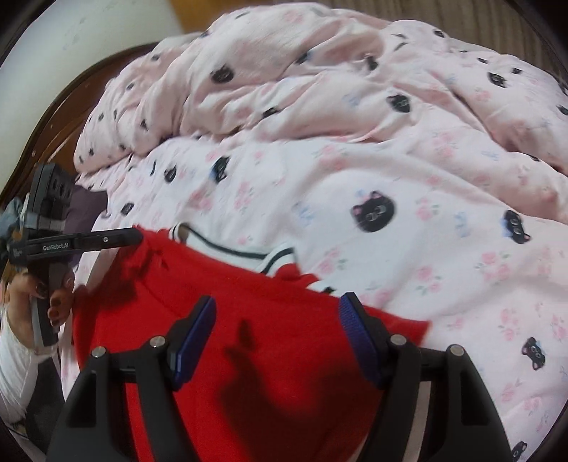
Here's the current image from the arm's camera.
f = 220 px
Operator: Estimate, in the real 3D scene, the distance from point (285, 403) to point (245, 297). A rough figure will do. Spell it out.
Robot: Eighty-two millimetres
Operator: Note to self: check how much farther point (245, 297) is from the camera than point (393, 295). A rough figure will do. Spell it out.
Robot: Twenty-four millimetres
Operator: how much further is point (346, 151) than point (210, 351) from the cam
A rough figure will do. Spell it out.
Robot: Twenty-eight millimetres
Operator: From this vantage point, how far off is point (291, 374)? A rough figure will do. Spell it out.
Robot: One hundred sixteen millimetres
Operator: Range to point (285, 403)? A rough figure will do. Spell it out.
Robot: One hundred five millimetres
